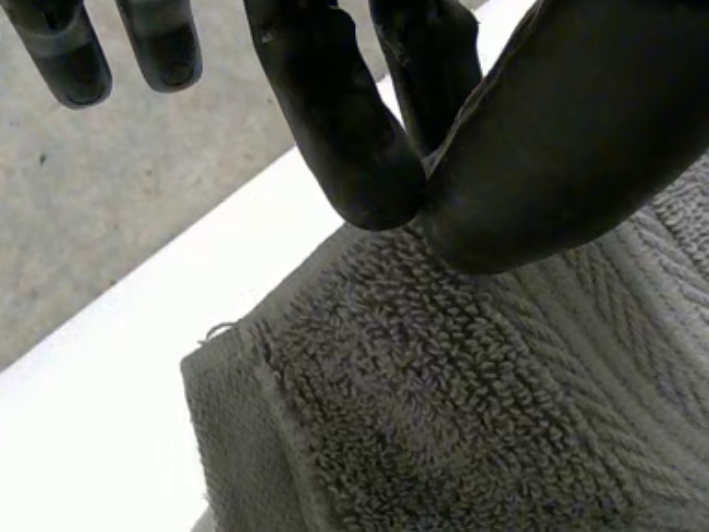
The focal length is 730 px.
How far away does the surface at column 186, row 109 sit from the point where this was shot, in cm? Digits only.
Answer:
55.2
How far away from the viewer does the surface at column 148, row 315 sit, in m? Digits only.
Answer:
0.430
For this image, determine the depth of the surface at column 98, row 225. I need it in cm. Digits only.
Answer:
53.9
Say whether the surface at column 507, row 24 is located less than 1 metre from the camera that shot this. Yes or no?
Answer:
Yes
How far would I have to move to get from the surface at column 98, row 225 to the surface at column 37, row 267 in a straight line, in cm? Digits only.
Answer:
5.2
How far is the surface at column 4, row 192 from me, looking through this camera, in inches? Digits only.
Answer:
20.1
